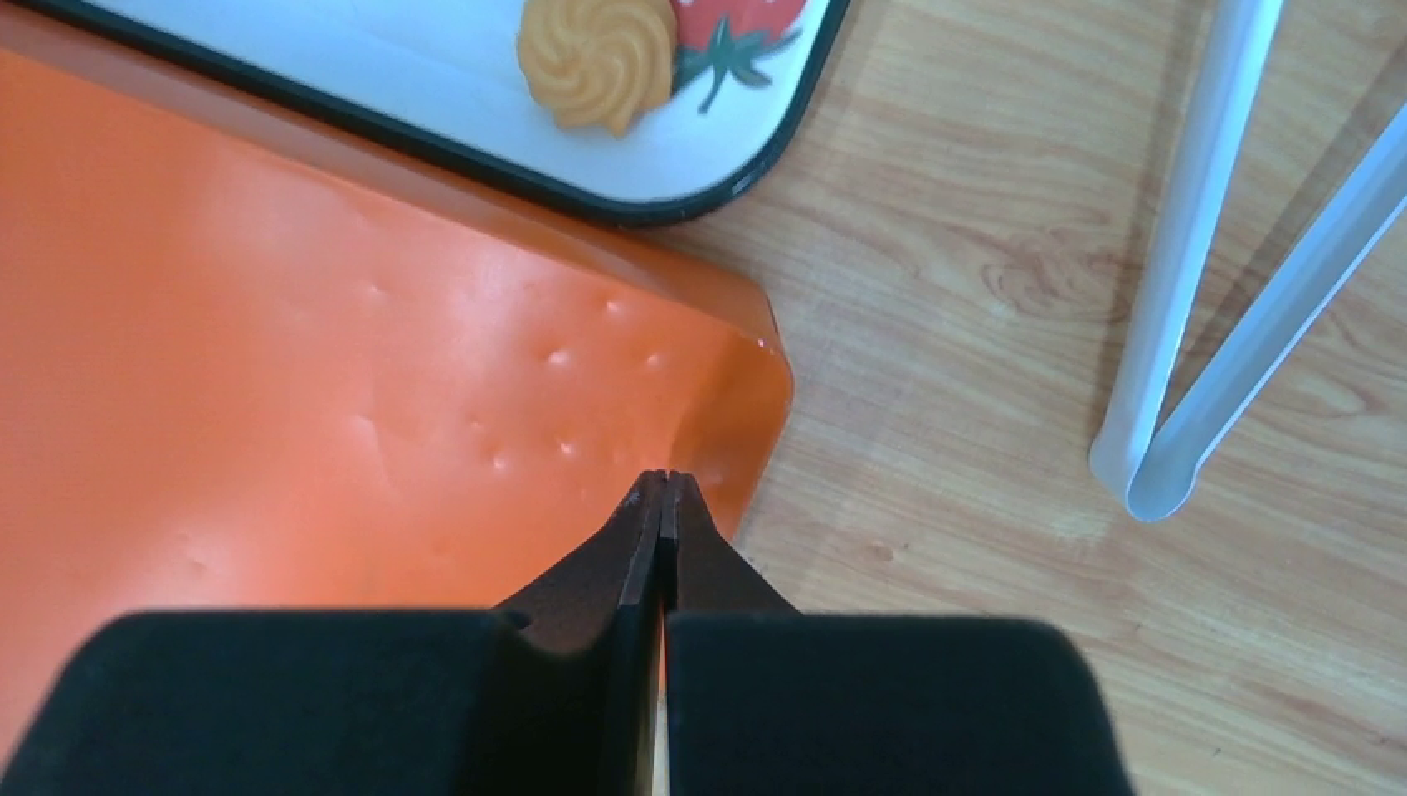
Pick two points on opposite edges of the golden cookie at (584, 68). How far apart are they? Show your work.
Physical size ≈ 4.0 cm
Edge pixels: (521, 68), (672, 68)
Size in the image = 672 - 521 = 151 px
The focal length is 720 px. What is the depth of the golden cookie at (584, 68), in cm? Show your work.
Depth = focal length × physical size / size in the image = 720 × 4.0 / 151 = 19.1 cm
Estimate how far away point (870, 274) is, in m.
0.210
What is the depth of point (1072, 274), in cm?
20.9
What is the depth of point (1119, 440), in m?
0.209
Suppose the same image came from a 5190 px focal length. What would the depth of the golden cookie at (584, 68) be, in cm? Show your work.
Depth = focal length × physical size / size in the image = 5190 × 4.0 / 151 = 137.5 cm
